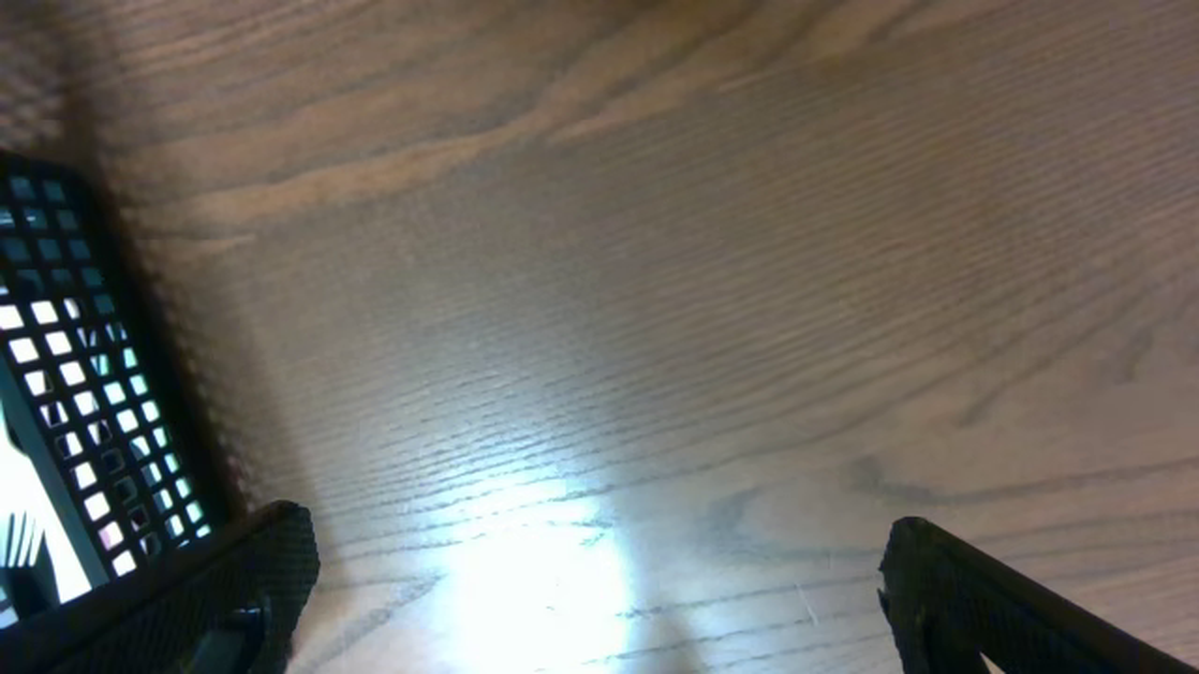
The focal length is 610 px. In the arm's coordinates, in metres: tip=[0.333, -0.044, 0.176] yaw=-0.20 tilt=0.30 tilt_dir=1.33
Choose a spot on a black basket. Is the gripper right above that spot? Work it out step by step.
Black basket: at (102, 424)
Spot straight below the gripper: (591, 356)
Offset right in the picture ≈ -0.189 m
Offset up in the picture ≈ -0.019 m
Picture right, in the arm's axes = (cos(yaw), sin(yaw)) = (cos(-0.20), sin(-0.20)) = (0.980, -0.199)
Picture up, in the arm's axes = (-sin(yaw), cos(yaw)) = (0.199, 0.980)
Move = offset right × picture right + offset up × picture up = -0.189 × (0.980, -0.199) + (-0.019) × (0.199, 0.980) = (-0.189, 0.019) m
Goal = tip + move = (0.333, -0.044) + (-0.189, 0.019) = (0.144, -0.025) m
Distance to move = √((-0.189)² + 0.019²) = 0.190 m
Lined up (within 0.02 m)? 0.190 ≥ 0.02, so no
